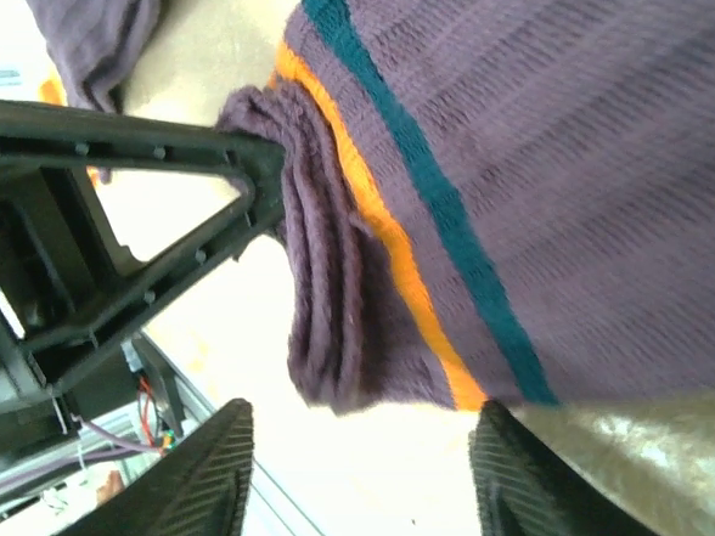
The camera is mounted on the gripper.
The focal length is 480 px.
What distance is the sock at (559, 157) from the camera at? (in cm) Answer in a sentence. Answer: It's 7.3 cm away.
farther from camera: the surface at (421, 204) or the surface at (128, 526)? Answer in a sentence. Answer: That's the surface at (421, 204).
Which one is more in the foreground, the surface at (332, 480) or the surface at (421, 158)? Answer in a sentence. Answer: The surface at (421, 158) is in front.
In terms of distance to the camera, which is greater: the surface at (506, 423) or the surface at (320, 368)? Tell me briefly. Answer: the surface at (320, 368)
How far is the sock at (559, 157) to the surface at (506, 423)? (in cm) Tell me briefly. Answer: roughly 4.7 cm
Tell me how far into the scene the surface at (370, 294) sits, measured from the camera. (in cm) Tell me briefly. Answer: Close to 11.2 cm.
